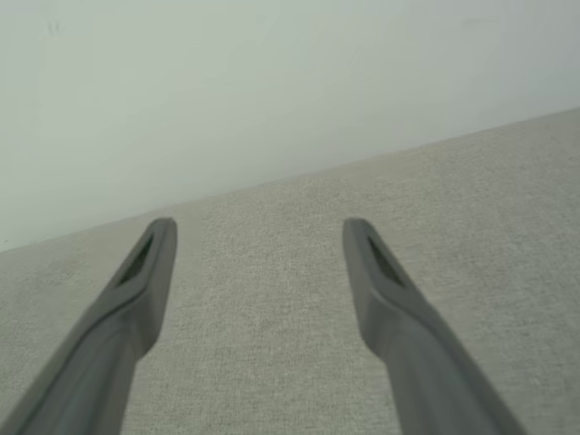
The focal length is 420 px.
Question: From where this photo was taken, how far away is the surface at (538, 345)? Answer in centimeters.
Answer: 22.6 cm

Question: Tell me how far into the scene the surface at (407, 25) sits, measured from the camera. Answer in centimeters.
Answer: 54.6 cm

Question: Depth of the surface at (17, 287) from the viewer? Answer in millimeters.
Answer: 461 mm

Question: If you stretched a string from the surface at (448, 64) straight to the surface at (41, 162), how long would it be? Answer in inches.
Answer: 26.7 in

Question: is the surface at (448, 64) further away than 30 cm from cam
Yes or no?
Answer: yes

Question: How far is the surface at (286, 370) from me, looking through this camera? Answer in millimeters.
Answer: 255 mm

